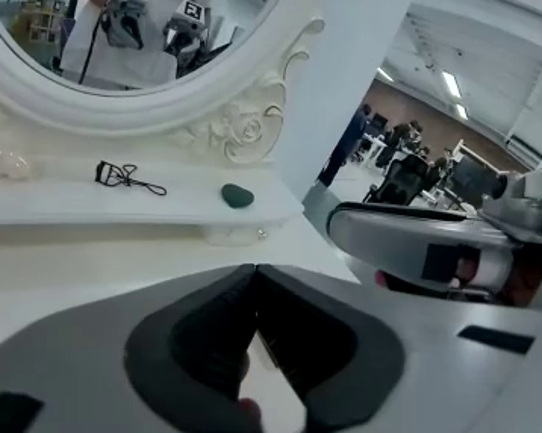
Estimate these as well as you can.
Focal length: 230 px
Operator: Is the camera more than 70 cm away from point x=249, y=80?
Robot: nope
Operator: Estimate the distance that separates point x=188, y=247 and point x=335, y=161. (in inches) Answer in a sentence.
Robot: The distance from point x=188, y=247 to point x=335, y=161 is 115.9 in.
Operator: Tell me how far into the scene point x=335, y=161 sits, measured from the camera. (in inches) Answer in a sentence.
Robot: Measured from the camera, point x=335, y=161 is 119.2 in away.
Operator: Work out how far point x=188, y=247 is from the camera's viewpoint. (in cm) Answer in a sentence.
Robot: Point x=188, y=247 lies at roughly 38.3 cm from the camera.
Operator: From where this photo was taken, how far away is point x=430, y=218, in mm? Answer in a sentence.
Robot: The camera sees point x=430, y=218 at a depth of 114 mm.
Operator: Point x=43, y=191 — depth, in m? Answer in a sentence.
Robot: In camera coordinates, point x=43, y=191 has a depth of 0.205 m.
